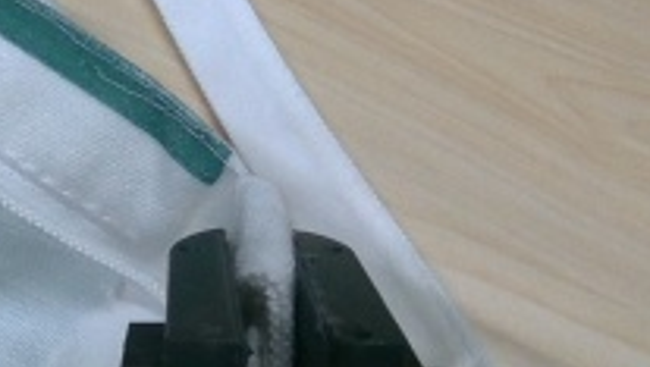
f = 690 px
[INFO] the spot at pixel (635,202) depth (centimetres): 21.2
[INFO] the spot at pixel (447,337) observed depth (centimetres): 18.3
[INFO] point-to-point distance the spot at pixel (491,73)–the spot at pixel (450,271) (centimetres): 6.5
[INFO] measured depth of the spot at pixel (491,73) (centimetres): 22.0
